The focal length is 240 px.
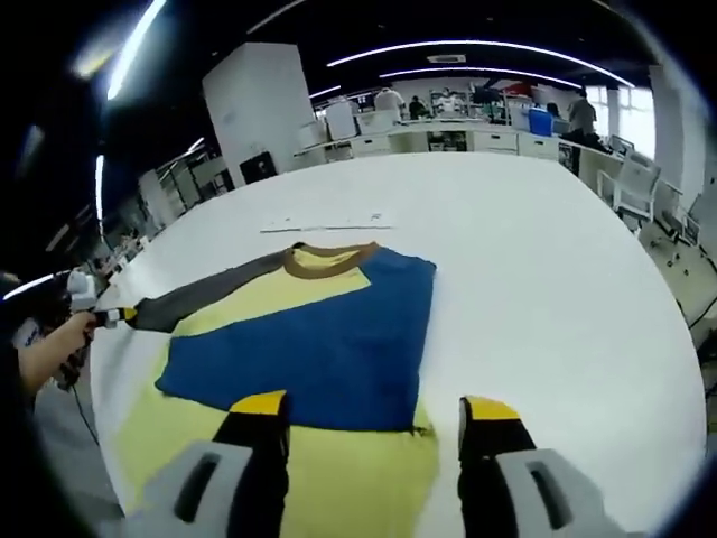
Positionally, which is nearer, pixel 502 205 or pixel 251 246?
pixel 502 205

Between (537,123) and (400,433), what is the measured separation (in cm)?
253.3

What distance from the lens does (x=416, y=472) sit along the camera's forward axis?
0.356 feet

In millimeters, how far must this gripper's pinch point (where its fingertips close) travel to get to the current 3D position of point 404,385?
27

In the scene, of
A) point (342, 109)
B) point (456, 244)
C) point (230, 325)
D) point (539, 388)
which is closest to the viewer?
point (539, 388)

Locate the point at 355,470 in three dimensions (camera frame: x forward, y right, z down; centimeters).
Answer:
(11.6, -1.0, 11.5)

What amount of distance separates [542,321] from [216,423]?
301 mm

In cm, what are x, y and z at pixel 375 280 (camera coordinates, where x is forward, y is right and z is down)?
(24.5, 0.5, -0.7)

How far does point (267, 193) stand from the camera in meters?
0.77

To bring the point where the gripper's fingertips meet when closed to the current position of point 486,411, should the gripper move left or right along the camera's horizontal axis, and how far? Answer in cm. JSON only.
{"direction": "right", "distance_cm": 3.7}

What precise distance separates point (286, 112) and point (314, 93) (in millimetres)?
3403

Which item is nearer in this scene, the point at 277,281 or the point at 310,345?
the point at 310,345

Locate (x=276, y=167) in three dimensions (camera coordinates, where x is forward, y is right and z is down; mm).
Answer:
(2404, -1136, -1446)

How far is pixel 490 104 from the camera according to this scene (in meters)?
3.68

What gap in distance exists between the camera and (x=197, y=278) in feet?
1.24

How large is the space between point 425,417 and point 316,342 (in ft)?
0.37

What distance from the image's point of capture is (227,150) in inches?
91.88

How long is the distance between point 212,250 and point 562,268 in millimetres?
664

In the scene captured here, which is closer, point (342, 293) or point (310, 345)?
point (310, 345)

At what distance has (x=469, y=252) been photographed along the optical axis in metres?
0.26

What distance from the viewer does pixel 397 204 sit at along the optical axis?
40.5 centimetres

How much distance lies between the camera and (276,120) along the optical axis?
7.328ft

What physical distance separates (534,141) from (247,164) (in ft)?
9.76

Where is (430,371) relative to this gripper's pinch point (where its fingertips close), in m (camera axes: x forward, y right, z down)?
(0.034, 0.033, 0.006)

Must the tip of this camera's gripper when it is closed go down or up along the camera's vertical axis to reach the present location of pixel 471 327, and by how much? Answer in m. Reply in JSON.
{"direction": "up", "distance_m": 0.022}

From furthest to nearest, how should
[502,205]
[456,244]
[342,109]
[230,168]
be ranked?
[230,168], [342,109], [502,205], [456,244]

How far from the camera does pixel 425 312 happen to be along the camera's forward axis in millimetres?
194
